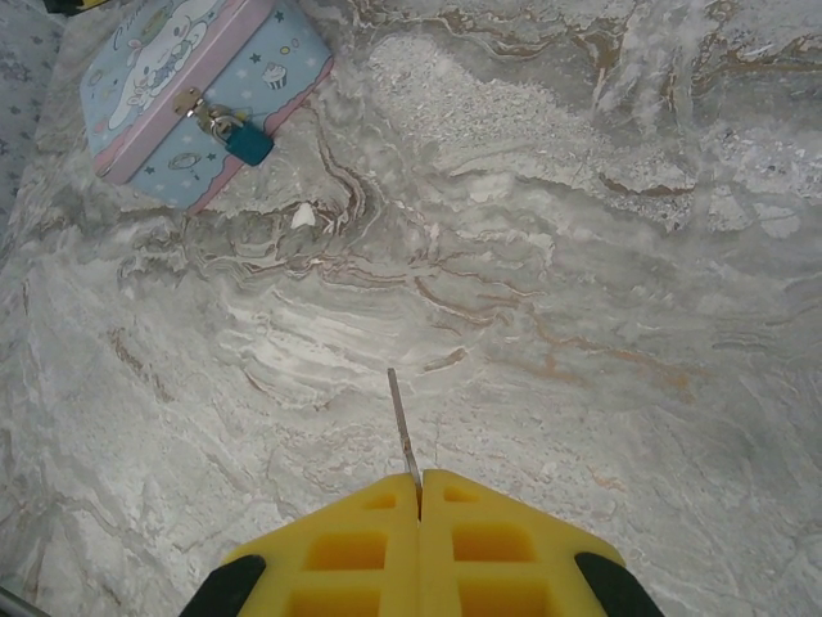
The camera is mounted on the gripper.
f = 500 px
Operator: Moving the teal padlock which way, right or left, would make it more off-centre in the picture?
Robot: left
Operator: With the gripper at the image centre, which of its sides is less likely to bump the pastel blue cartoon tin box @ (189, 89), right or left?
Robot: right
